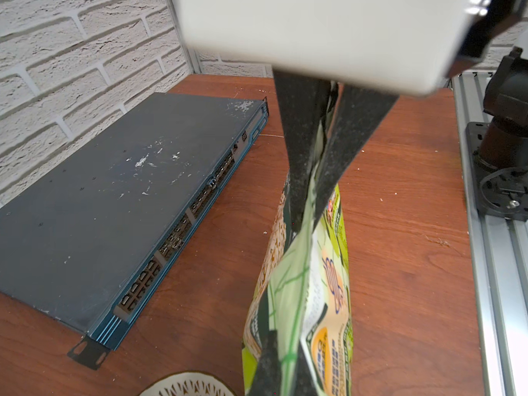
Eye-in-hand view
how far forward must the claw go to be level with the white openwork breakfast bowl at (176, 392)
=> 57 mm more.
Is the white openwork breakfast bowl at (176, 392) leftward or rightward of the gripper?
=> The white openwork breakfast bowl at (176, 392)? left.
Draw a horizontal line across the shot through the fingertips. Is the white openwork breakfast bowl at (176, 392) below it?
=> Yes.
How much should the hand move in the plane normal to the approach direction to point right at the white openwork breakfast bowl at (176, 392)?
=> Go 88 mm to the left and 145 mm down.
